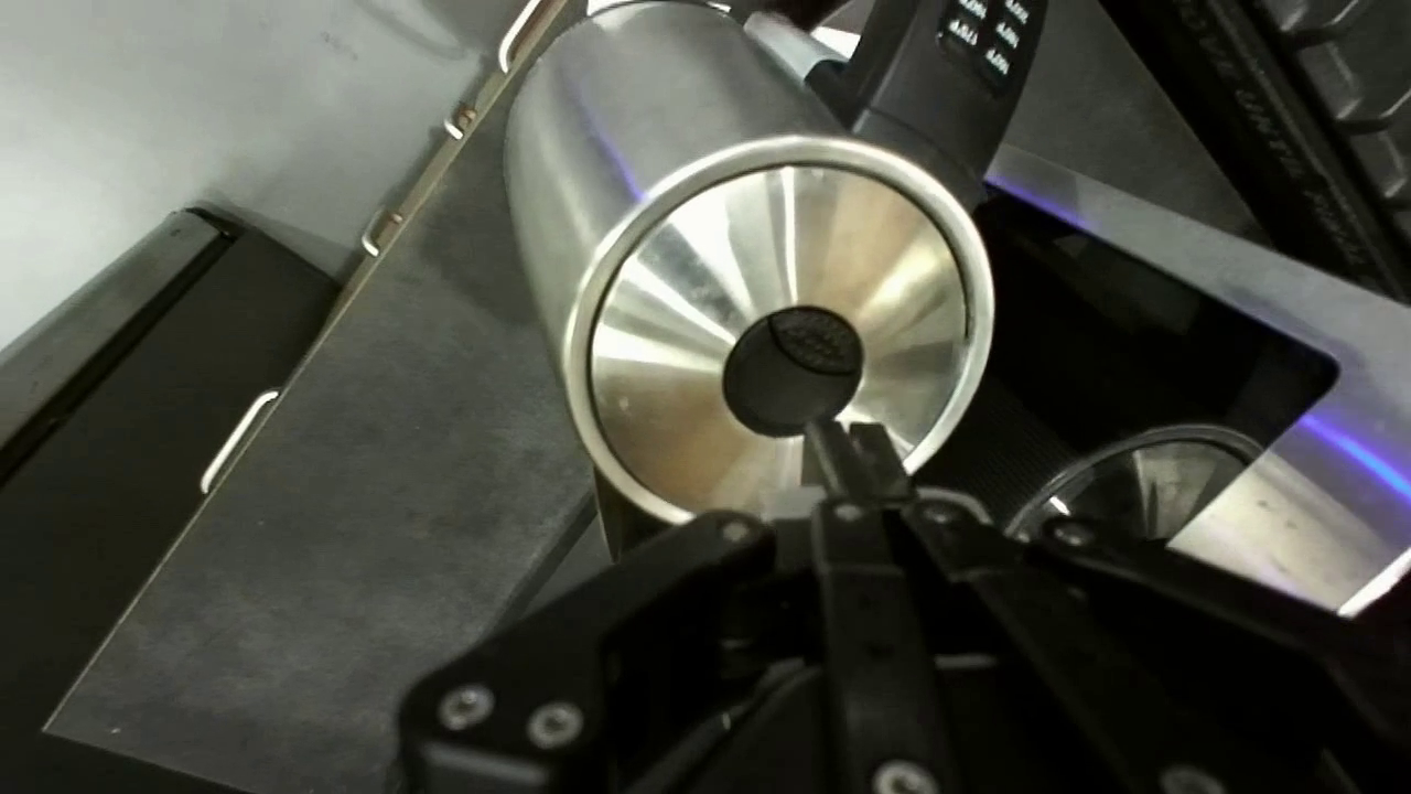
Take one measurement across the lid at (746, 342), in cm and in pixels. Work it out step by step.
Physical size ≈ 10.2 cm
Opposite edges: (588, 383), (965, 287)
Size in pixels = √((965 - 588)² + (383 - 287)²) = 389 px
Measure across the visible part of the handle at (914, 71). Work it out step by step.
Physical size ≈ 4.2 cm
Opposite edges: (856, 51), (1014, 107)
Size in pixels = √((1014 - 856)² + (107 - 51)²) = 168 px
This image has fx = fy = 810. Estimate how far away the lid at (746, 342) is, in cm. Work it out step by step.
Depth = focal length × physical size / size in pixels = 810 × 10.2 / 389 = 21.2 cm
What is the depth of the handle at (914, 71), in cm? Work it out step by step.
Depth = focal length × physical size / size in pixels = 810 × 4.2 / 168 = 20.2 cm
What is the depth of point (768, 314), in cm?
20.0
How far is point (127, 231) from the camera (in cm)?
118.2
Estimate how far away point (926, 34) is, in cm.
19.4
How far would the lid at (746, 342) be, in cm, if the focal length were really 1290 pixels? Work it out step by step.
Depth = focal length × physical size / size in pixels = 1290 × 10.2 / 389 = 33.8 cm
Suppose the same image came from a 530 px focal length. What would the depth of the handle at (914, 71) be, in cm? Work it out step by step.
Depth = focal length × physical size / size in pixels = 530 × 4.2 / 168 = 13.2 cm
